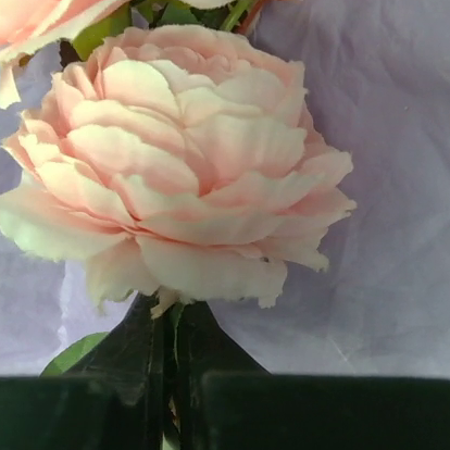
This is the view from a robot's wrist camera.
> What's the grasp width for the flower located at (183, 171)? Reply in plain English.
My estimate is 0.069 metres.
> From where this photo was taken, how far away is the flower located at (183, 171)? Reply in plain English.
About 0.088 metres from the camera.
